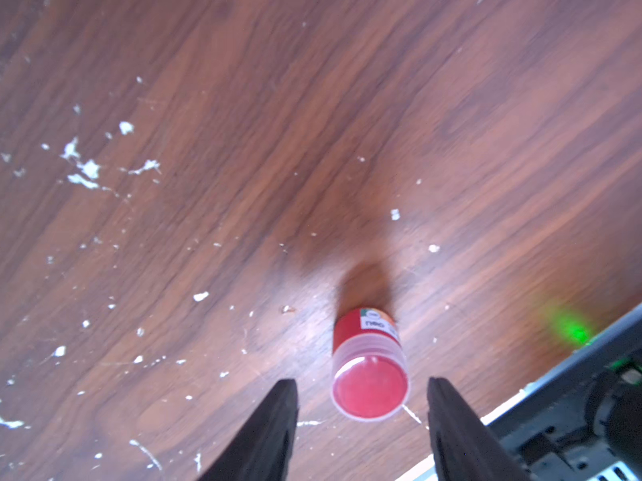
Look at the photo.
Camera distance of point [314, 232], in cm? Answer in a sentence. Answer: The range from the camera to point [314, 232] is 13 cm.
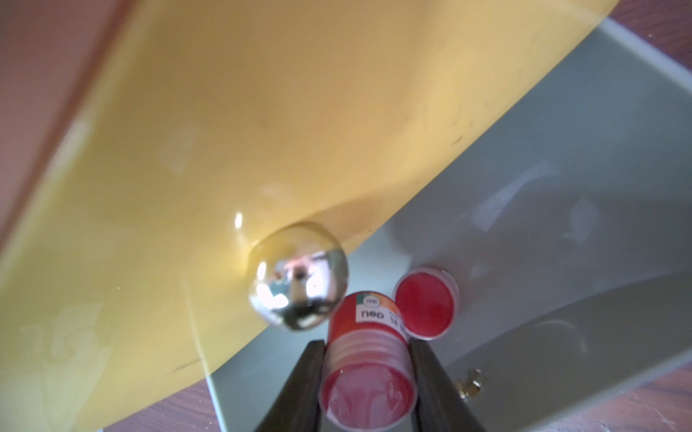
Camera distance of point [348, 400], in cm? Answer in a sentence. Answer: The range from the camera to point [348, 400] is 8 cm.
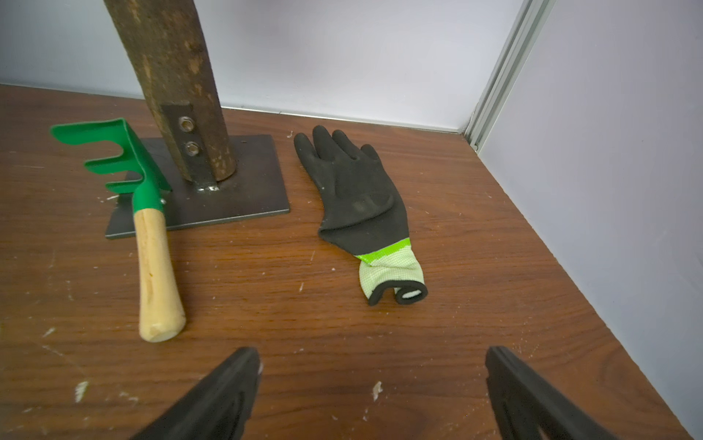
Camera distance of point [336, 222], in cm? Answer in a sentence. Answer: The range from the camera to point [336, 222] is 24 cm.
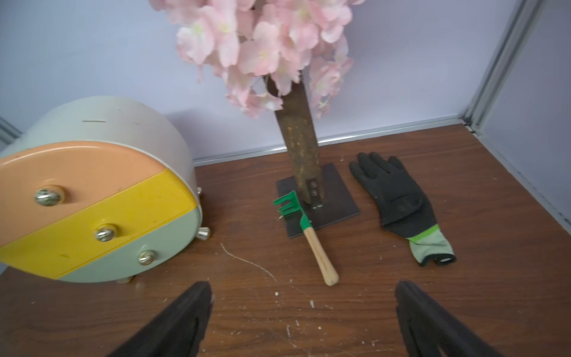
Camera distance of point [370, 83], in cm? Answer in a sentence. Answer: The range from the camera to point [370, 83] is 45 cm.
